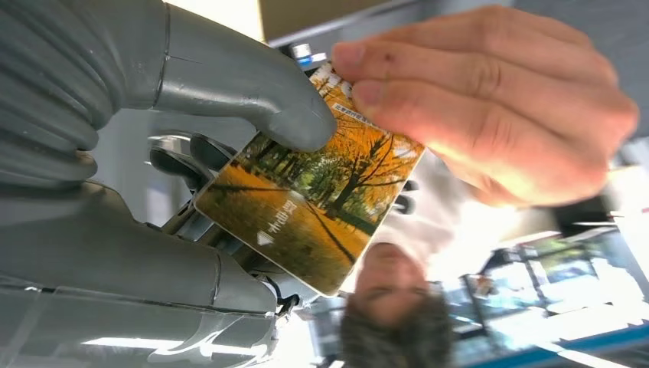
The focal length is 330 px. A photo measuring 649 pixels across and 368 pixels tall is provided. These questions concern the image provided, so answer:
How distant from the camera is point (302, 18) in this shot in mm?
196
